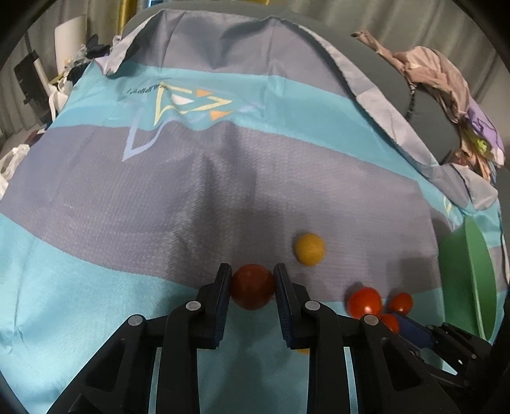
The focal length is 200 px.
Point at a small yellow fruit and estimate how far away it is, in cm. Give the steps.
Pixel: (310, 247)
Edges: (310, 233), (310, 266)
Size in pixels = 266 - 233 = 33 px
Real size ≈ 2.6 cm
Distance from the camera = focal length × real size / size in pixels = 200 × 2.6 / 33 = 15.8 cm
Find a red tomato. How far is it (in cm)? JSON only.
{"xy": [365, 301], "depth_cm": 12.8}
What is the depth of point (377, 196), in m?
0.207
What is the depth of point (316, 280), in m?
0.155
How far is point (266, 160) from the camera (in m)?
0.192
